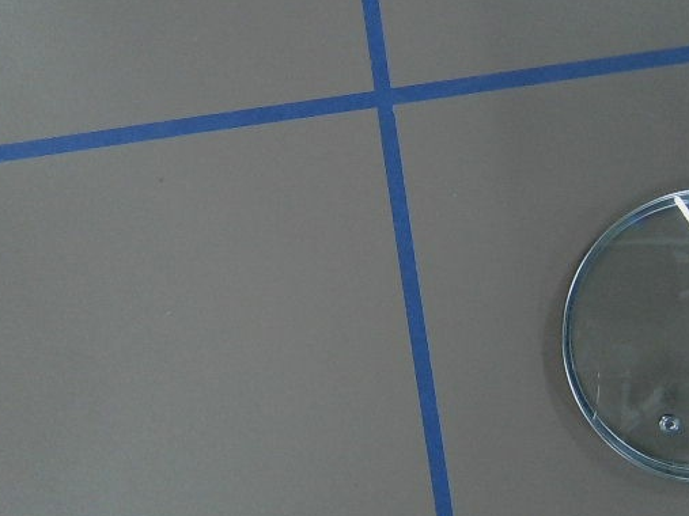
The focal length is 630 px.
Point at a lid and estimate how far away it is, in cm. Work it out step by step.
Pixel: (663, 303)
Edge pixels: (662, 197), (662, 473)
Size in pixels = 473 - 197 = 276 px
Physical size ≈ 16.5 cm
Distance = focal length * physical size / size in pixels = 630 * 16.5 / 276 = 37.7 cm
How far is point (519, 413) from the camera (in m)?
0.38
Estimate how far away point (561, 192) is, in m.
0.38
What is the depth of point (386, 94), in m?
0.38
